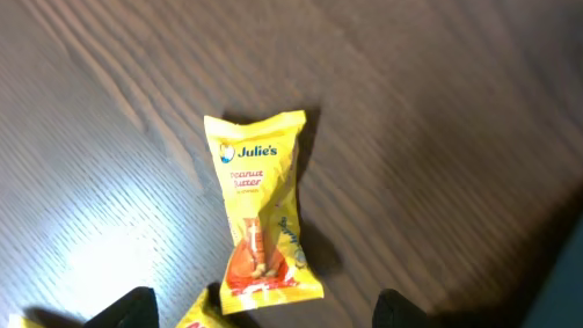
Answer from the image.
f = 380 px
Please estimate the fingertips' distance from the yellow snack packet at (268, 278). Give it in metres. Number only. -> 0.130
